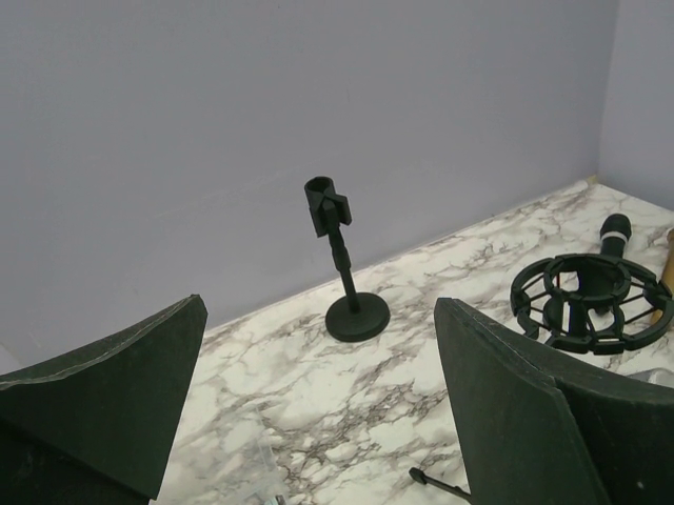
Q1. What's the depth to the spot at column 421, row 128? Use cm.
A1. 72.9 cm

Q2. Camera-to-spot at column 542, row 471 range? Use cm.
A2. 7.2 cm

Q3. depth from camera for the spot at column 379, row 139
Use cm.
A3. 71.3 cm

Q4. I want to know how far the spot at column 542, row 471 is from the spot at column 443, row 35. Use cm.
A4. 72.7 cm

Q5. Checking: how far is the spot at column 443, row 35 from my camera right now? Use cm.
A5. 66.5 cm

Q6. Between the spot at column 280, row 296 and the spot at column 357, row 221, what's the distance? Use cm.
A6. 20.5 cm

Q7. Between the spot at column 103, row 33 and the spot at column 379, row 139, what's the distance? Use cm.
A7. 42.5 cm

